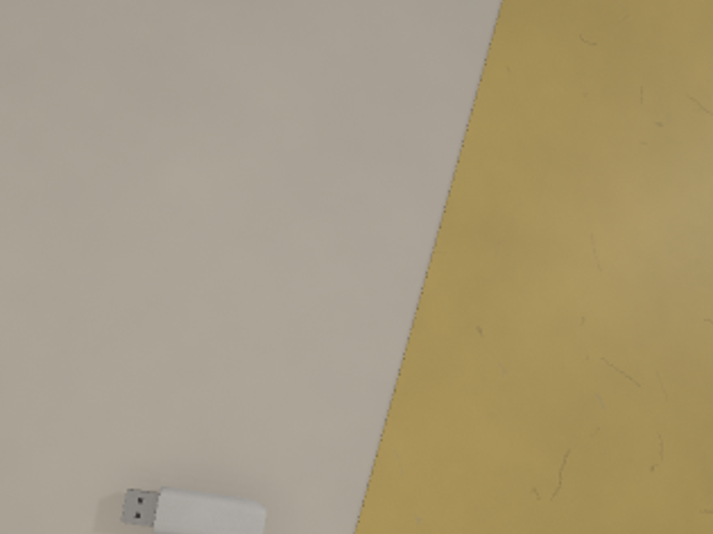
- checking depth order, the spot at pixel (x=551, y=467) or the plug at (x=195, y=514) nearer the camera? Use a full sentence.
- Of the spot at pixel (x=551, y=467) and the plug at (x=195, y=514), the camera is closer to the plug at (x=195, y=514).
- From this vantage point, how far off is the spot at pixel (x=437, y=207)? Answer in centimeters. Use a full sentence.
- The spot at pixel (x=437, y=207) is at a depth of 29.2 cm.
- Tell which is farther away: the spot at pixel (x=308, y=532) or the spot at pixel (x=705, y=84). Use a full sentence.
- Looking at the spot at pixel (x=308, y=532) and the spot at pixel (x=705, y=84), the one further back is the spot at pixel (x=705, y=84).
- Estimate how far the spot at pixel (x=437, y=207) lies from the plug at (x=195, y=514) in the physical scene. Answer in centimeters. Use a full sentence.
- The segment joining the plug at (x=195, y=514) and the spot at pixel (x=437, y=207) has a length of 16.8 cm.
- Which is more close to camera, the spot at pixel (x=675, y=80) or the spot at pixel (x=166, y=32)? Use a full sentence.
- Looking at the spot at pixel (x=675, y=80) and the spot at pixel (x=166, y=32), the camera sits closer to the spot at pixel (x=166, y=32).
